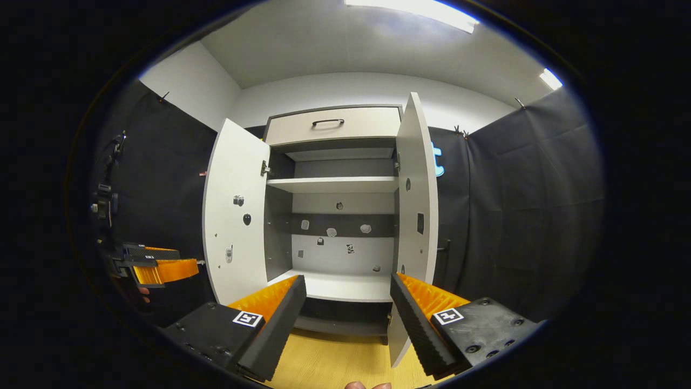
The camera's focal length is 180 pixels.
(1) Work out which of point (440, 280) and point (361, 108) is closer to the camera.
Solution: The nearer one is point (361, 108).
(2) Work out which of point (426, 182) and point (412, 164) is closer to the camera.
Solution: The nearer one is point (426, 182).
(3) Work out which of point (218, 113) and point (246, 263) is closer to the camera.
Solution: The nearer one is point (246, 263).
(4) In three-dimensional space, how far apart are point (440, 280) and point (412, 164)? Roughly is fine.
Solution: About 932 millimetres.
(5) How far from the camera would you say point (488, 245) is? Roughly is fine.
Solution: 675 millimetres, roughly.
